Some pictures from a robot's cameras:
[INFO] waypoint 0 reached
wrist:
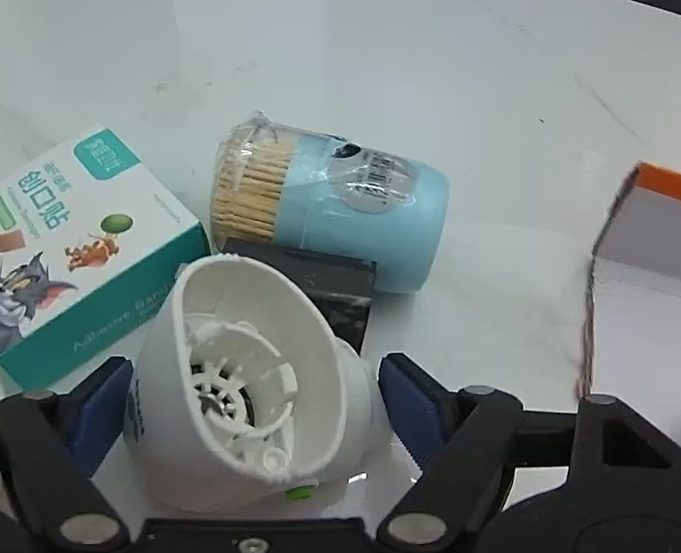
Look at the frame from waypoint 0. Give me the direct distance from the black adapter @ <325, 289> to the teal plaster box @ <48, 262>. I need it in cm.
Roughly 8.6 centimetres

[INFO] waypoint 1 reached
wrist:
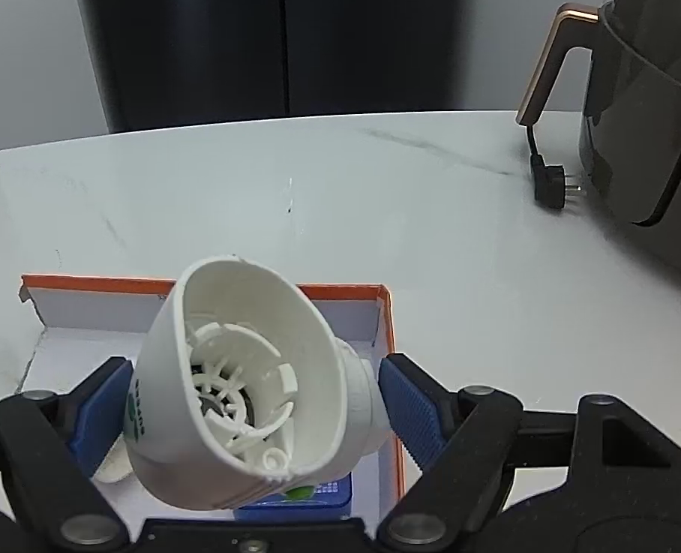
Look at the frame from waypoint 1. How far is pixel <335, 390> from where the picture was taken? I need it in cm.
Roughly 11.9 centimetres

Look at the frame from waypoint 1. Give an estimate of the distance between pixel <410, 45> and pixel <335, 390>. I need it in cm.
Roughly 132.0 centimetres

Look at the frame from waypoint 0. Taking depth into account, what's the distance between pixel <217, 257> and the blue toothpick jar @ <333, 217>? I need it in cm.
Roughly 5.4 centimetres

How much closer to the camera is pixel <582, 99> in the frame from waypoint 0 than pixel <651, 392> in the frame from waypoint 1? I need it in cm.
6.2 centimetres

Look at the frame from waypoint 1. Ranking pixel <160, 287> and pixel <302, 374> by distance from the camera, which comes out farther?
Pixel <160, 287>

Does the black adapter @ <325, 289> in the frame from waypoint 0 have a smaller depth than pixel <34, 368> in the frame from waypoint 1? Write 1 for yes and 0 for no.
1

